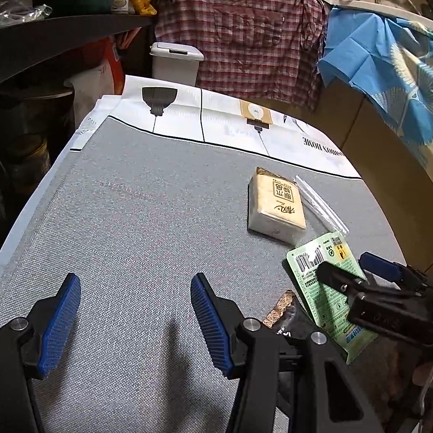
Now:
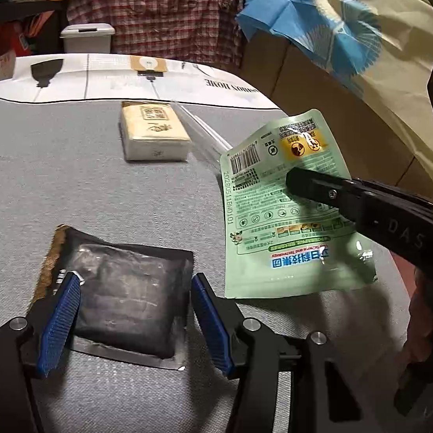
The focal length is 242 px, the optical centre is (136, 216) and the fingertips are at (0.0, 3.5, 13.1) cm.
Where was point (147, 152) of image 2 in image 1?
[268, 228]
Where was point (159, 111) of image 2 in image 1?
[287, 189]
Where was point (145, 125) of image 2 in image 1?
[273, 201]
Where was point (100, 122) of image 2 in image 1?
[225, 175]
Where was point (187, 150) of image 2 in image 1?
[300, 236]
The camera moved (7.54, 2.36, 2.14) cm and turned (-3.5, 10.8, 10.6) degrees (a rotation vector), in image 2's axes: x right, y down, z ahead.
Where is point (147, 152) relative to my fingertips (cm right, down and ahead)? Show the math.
Match in image 1: (268, 228)
Lens distortion: too large to triangulate
Depth ~ 19.5 cm
Right of the camera = (x - centre x) * depth / focal length = (147 - 136) * 19.5 / 242 = 0.9 cm
Down from the camera = (y - centre y) * depth / focal length = (152 - 216) * 19.5 / 242 = -5.2 cm
Offset = (right, down, depth) - fingertips = (0.9, -5.2, 19.5) - (0.0, 3.5, 13.1) = (0.9, -8.7, 6.4) cm
Is that point where the fingertips would close? no
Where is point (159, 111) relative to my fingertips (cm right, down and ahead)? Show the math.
Match in image 1: (287, 189)
Lens distortion: too large to triangulate
Depth ~ 21.0 cm
Right of the camera ~ 2.1 cm
Down from the camera ~ -9.8 cm
Offset = (right, down, depth) - fingertips = (2.1, -9.8, 21.0) - (0.0, 3.5, 13.1) = (2.1, -13.3, 7.9) cm
Is that point where the fingertips would close? no
